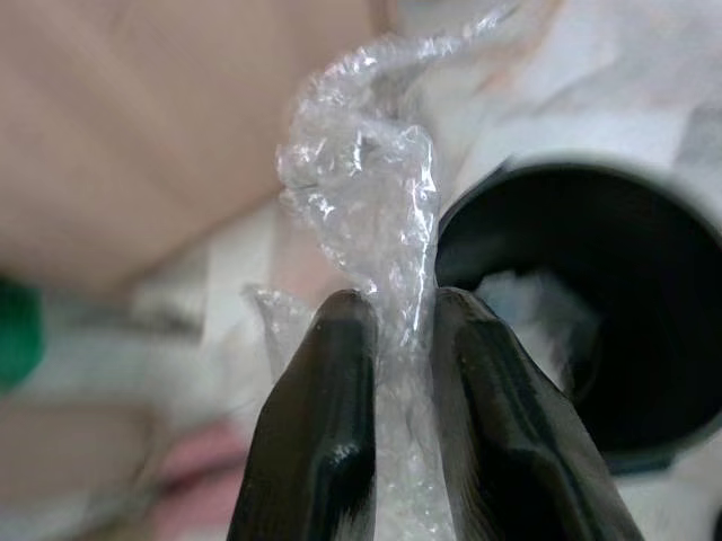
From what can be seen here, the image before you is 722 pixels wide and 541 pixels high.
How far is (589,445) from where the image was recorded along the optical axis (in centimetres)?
5.9

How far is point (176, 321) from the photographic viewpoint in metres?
0.85

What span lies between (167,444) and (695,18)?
1.23 m

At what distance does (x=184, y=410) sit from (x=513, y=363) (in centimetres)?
83.5

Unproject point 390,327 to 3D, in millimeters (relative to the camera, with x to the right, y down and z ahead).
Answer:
(6, 12, 93)

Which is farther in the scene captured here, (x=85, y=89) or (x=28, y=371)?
(x=28, y=371)

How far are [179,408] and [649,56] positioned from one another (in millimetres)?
1079

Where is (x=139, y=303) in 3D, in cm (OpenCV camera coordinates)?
(-38.7, 6.4, 79.7)

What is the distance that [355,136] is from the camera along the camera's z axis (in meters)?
0.11

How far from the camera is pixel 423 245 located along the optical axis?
10.0 centimetres

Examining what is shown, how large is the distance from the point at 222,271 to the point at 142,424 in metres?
0.28

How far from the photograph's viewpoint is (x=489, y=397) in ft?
0.20

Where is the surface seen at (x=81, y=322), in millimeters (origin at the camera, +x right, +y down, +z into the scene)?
(-538, 107, 881)

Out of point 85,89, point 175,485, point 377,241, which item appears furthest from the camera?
point 175,485

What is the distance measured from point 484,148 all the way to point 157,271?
617mm

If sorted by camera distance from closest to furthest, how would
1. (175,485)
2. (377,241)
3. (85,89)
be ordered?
(377,241) → (85,89) → (175,485)

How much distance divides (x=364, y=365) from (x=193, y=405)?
0.82 meters

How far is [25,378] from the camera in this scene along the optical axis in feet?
2.61

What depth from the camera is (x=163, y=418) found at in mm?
794

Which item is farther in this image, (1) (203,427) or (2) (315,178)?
(1) (203,427)

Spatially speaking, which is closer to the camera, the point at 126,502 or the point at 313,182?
the point at 313,182

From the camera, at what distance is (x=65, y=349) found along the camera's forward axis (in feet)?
2.79

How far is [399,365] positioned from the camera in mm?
92
